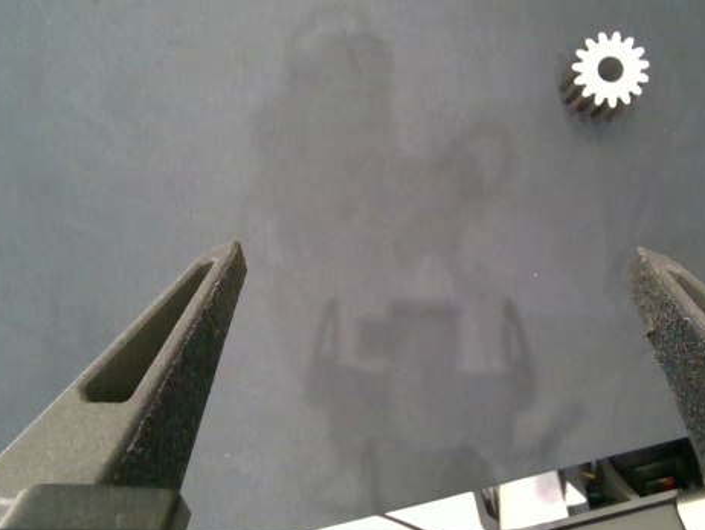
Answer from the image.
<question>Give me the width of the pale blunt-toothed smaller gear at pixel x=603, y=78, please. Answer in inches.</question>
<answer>1.6 inches</answer>
